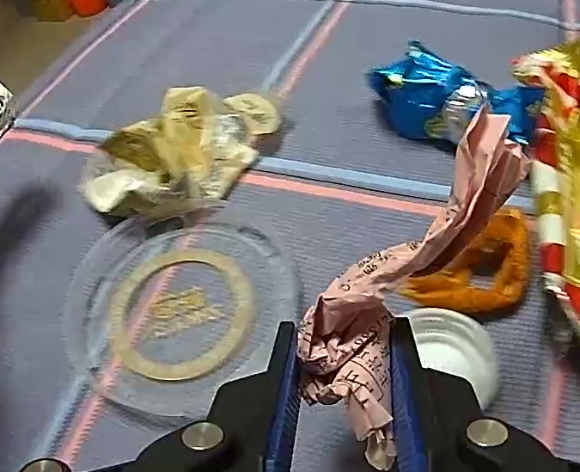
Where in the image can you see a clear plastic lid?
(180, 306)

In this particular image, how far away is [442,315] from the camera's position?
16.4cm

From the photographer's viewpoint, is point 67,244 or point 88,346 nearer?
point 88,346

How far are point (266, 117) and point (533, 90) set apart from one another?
12.0 cm

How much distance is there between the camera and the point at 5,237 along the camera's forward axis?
233 mm

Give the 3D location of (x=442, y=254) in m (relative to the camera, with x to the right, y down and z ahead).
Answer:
(0.032, 0.004, 0.110)

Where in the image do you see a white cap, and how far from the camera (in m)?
[459,349], 0.157 m

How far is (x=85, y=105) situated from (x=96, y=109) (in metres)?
0.012

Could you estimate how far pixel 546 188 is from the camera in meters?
0.175

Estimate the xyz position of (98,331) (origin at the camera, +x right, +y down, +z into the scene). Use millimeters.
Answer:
(-74, 37, 193)

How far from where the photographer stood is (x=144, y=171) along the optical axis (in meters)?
0.215

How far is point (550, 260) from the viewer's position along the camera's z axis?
153 mm

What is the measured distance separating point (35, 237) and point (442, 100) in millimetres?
194

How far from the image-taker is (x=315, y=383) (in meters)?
0.113

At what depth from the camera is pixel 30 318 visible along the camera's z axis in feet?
0.661

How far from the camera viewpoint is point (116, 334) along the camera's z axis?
0.627 feet

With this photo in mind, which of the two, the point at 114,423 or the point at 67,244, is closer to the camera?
the point at 114,423

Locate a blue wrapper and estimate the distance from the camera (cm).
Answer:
(429,100), 21.2 cm

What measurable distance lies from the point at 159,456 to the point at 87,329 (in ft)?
0.440

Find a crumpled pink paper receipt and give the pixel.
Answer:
(412, 254)

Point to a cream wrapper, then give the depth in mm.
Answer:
(171, 160), 211 mm

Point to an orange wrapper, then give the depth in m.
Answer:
[489, 280], 0.178 m
